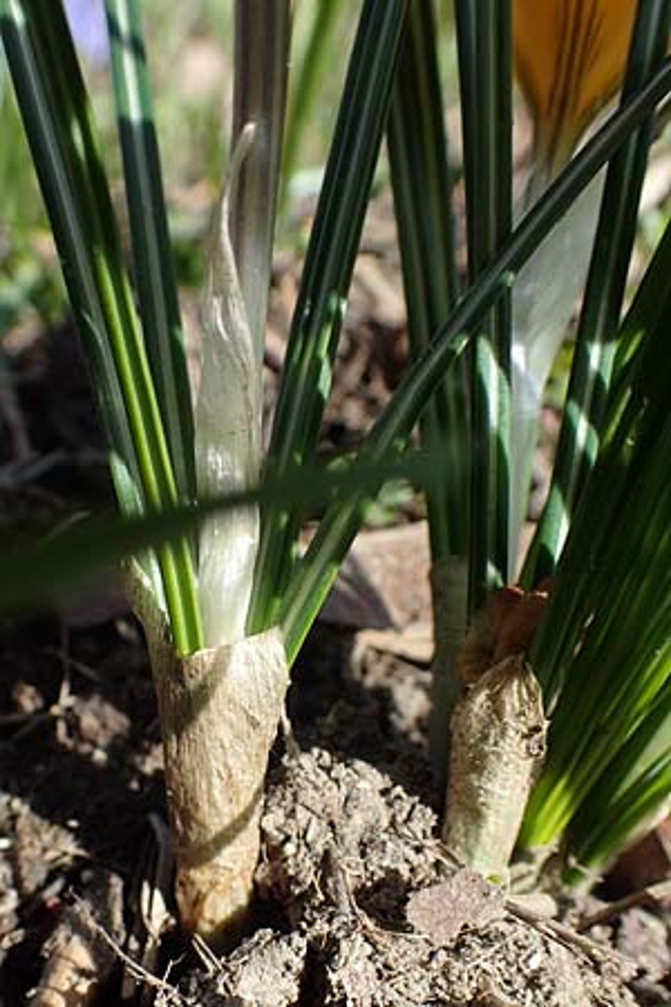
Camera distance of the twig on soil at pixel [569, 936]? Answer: 17.2cm from the camera.
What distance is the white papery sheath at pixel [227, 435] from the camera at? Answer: The depth is 16.2cm.
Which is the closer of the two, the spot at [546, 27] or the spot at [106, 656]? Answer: Should be the spot at [546, 27].
